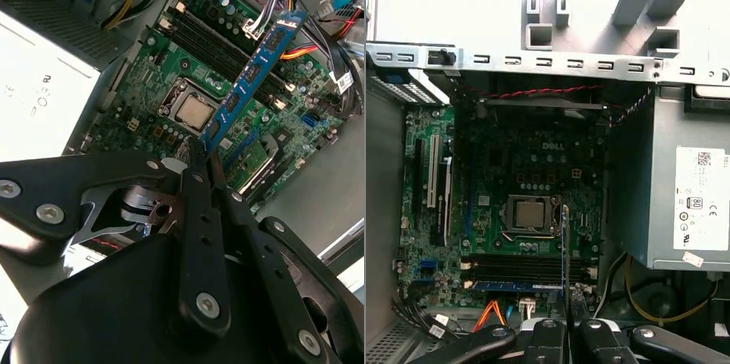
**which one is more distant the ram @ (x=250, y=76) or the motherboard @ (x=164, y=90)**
The motherboard.

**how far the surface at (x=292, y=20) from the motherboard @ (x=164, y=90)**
8.5 in.

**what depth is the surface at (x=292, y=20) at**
5.6 in.

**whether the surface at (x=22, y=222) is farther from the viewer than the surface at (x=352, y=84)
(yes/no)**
No.

